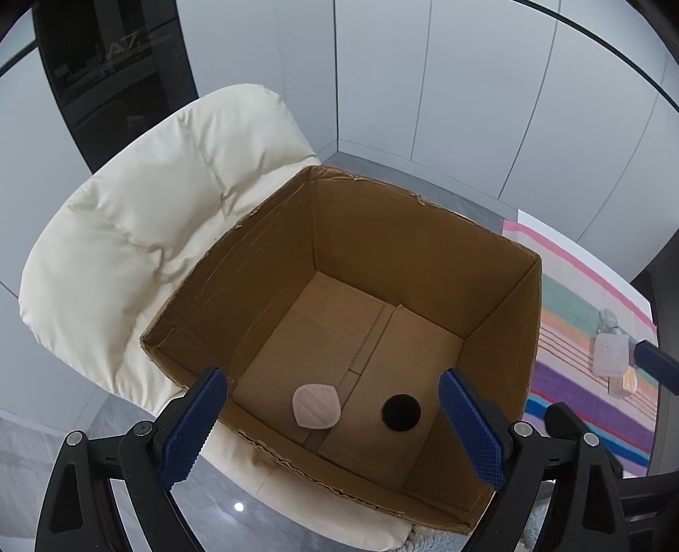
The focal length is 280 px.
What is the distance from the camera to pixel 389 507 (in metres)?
0.133

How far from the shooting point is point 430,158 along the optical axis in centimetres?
120.5

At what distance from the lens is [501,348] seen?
10.24 inches

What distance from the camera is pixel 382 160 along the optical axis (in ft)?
4.483

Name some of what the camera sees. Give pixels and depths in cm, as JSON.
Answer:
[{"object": "open cardboard box", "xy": [424, 242], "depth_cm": 32.1}, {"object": "cream cushioned chair", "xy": [153, 224], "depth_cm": 29.9}, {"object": "round black disc", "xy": [400, 412], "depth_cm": 34.2}]

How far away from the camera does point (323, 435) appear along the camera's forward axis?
0.327 meters

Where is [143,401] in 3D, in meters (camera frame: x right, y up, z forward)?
(-0.234, -0.145, 0.245)

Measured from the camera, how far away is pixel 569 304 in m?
0.407

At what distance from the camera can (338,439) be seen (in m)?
0.324

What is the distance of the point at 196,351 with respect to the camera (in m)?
0.265

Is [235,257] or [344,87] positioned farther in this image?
[344,87]

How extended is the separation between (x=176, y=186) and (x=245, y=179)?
0.382 ft

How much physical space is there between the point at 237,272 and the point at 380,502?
26.0 cm

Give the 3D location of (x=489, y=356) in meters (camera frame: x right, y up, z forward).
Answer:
(0.178, -0.092, 0.285)

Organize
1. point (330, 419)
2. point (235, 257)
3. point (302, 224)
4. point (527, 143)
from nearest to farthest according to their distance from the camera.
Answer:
1. point (235, 257)
2. point (330, 419)
3. point (302, 224)
4. point (527, 143)

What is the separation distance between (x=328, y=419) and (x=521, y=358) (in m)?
0.246

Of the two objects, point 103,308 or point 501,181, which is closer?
point 103,308

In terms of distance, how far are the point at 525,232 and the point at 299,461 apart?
60.5 centimetres
